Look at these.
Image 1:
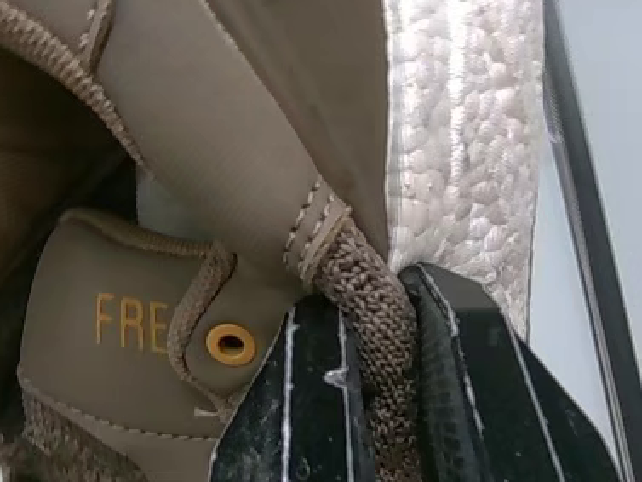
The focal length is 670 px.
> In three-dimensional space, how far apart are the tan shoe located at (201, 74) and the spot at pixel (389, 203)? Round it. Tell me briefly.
Roughly 3 cm.
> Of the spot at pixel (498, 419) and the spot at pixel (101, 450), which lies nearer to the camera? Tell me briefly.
The spot at pixel (498, 419), it seems.
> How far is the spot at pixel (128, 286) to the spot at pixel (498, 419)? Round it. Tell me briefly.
7 cm
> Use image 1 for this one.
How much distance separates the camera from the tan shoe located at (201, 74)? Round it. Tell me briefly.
It's roughly 8 cm from the lens.
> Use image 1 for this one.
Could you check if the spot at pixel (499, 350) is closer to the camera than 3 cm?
no
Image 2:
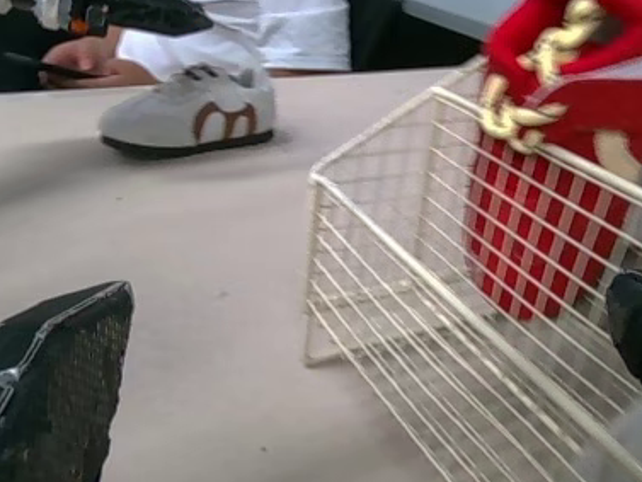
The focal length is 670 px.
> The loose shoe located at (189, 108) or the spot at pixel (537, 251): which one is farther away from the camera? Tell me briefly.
The loose shoe located at (189, 108) is further away.
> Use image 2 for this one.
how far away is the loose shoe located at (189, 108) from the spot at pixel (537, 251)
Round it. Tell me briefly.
roughly 36 cm
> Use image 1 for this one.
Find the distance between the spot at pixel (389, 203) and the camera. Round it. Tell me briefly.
9 cm from the camera.
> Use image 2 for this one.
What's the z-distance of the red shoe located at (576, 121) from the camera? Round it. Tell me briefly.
About 24 cm.
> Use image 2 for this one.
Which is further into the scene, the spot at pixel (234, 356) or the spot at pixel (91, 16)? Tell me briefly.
the spot at pixel (91, 16)
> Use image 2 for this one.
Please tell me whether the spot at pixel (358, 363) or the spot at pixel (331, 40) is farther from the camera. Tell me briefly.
The spot at pixel (331, 40) lies farther out.
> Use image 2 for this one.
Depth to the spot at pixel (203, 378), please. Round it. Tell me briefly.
Close to 33 cm.
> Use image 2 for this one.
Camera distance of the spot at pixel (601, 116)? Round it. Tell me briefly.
That's 24 cm.
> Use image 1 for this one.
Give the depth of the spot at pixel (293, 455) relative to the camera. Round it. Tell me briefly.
Close to 7 cm.
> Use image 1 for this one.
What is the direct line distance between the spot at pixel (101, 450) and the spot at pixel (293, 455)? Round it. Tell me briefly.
Around 7 cm, point to point.
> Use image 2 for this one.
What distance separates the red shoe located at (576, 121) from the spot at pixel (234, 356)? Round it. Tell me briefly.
Close to 20 cm.
